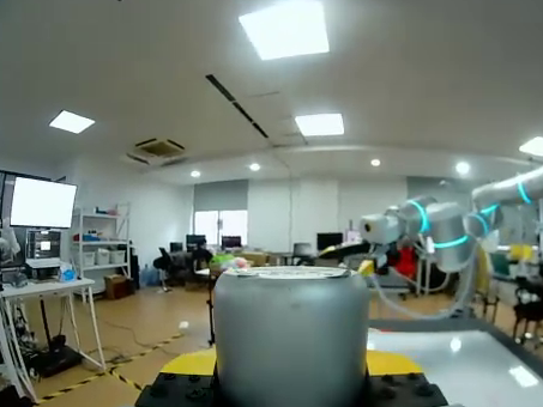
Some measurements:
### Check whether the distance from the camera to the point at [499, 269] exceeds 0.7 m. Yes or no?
Yes.

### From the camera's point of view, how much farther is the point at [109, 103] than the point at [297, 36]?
Approx. 0.8 m.

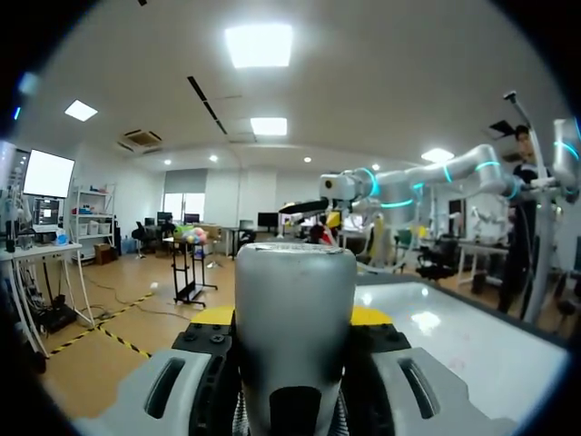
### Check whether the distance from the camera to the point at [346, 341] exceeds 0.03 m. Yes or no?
Yes.

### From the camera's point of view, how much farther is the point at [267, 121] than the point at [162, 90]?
Approx. 1.2 m.

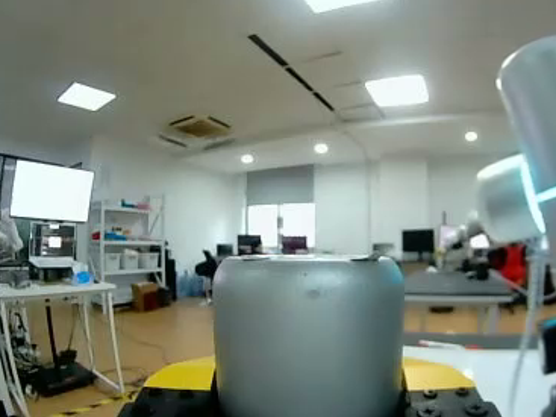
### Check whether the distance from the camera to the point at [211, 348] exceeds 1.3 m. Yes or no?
Yes.

